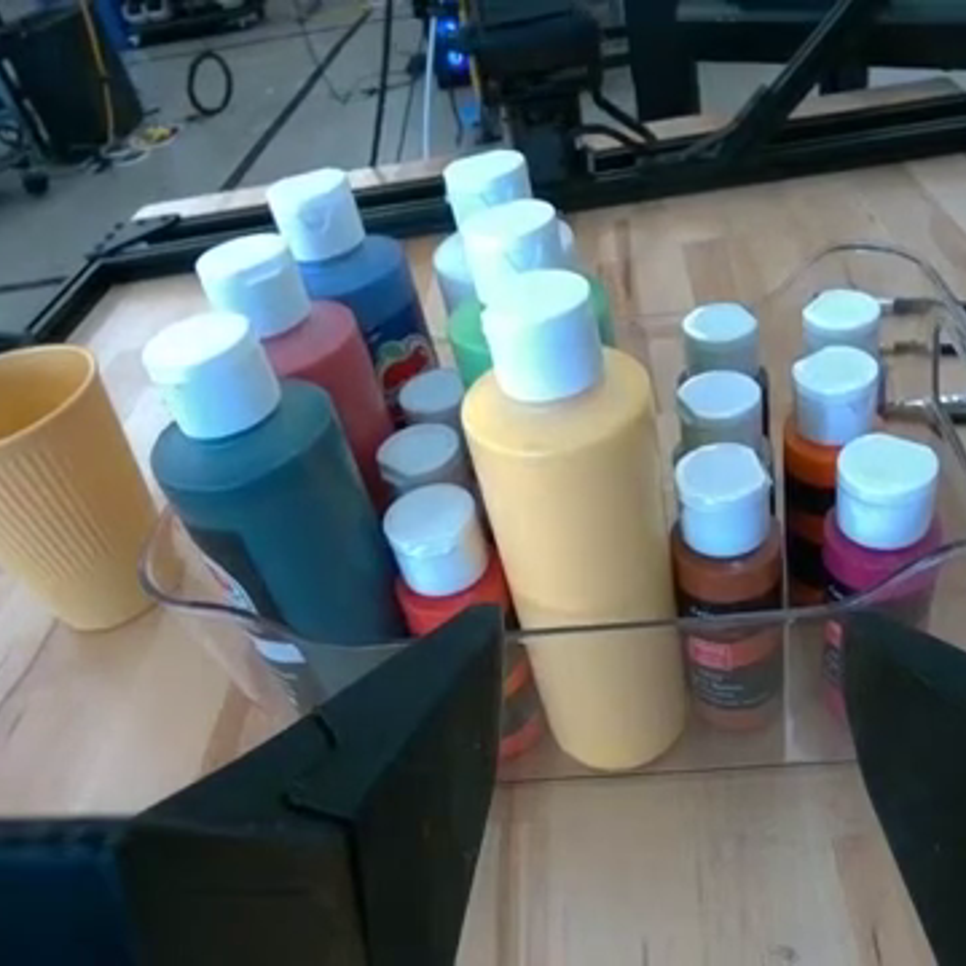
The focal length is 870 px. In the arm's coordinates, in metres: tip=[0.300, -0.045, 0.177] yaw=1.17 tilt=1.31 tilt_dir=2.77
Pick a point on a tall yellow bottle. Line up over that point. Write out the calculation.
Tall yellow bottle: at (562, 430)
Going straight down, the gripper lands: below the image
Offset right in the image ≈ -0.021 m
Offset up in the image ≈ 0.099 m
Image right, in the arm's axes = (cos(yaw), sin(yaw)) = (cos(1.17), sin(1.17)) = (0.390, 0.921)
Image up, in the arm's axes = (-sin(yaw), cos(yaw)) = (-0.921, 0.390)
Move = offset right · image right + offset up · image up = -0.021 · (0.390, 0.921) + 0.099 · (-0.921, 0.390) = (-0.099, 0.019) m
Goal = tip + move = (0.300, -0.045) + (-0.099, 0.019) = (0.201, -0.026) m
Length of the move = √((-0.099)² + 0.019²) = 0.101 m
Lined up before moving (within 0.02 m)? 0.101 ≥ 0.02, so no
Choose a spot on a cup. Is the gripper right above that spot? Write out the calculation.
Cup: at (36, 484)
Going straight down, the gripper lands: below the image
Offset right in the image ≈ -0.238 m
Offset up in the image ≈ 0.195 m
Image right, in the arm's axes = (cos(yaw), sin(yaw)) = (cos(1.17), sin(1.17)) = (0.390, 0.921)
Image up, in the arm's axes = (-sin(yaw), cos(yaw)) = (-0.921, 0.390)
Move = offset right · image right + offset up · image up = -0.238 · (0.390, 0.921) + 0.195 · (-0.921, 0.390) = (-0.272, -0.143) m
Goal = tip + move = (0.300, -0.045) + (-0.272, -0.143) = (0.028, -0.188) m
Length of the move = √((-0.272)² + (-0.143)²) = 0.307 m
Lined up (within 0.02 m)? 0.307 ≥ 0.02, so no
